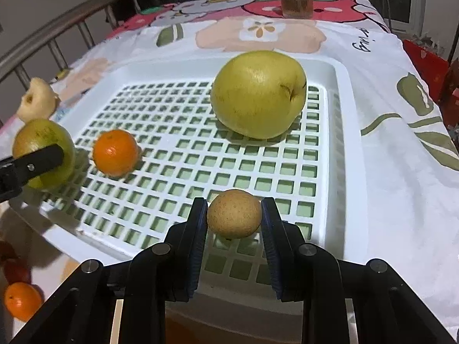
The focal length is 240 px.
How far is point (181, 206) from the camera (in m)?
0.161
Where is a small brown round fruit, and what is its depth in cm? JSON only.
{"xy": [233, 213], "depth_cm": 10.7}
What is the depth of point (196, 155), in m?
0.194
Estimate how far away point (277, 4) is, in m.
0.539
